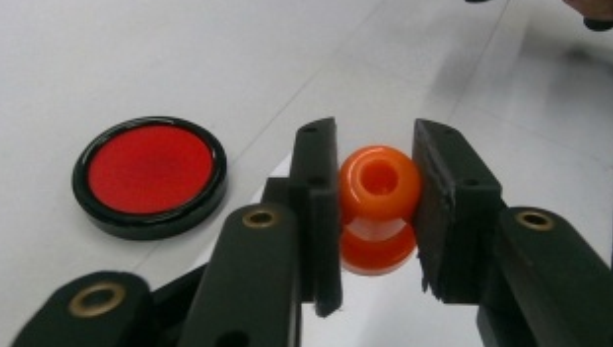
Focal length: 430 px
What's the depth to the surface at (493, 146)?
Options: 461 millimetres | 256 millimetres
256 millimetres

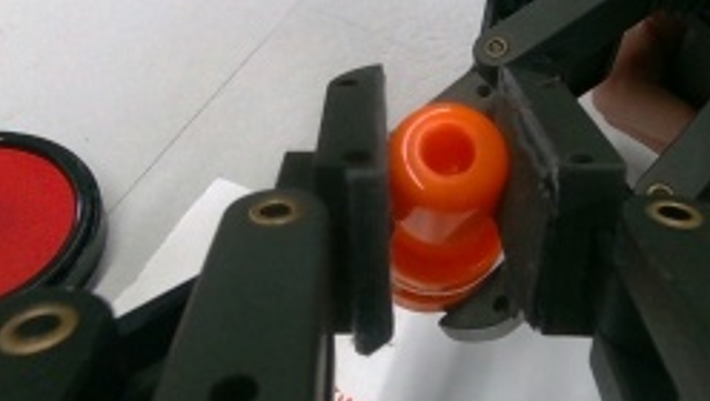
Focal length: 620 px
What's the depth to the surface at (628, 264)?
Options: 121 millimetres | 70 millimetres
70 millimetres

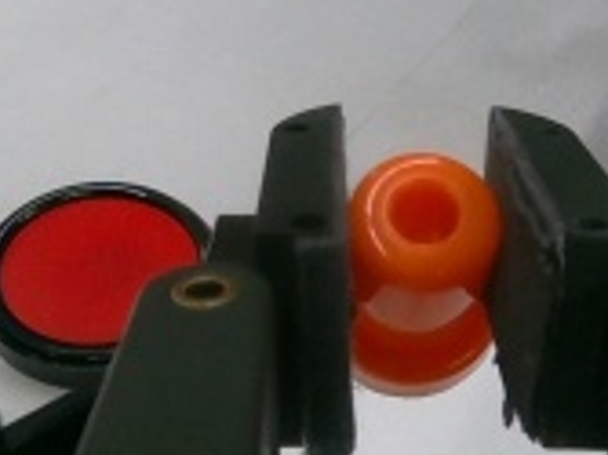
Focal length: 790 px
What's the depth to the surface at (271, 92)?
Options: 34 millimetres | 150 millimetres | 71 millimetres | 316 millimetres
316 millimetres

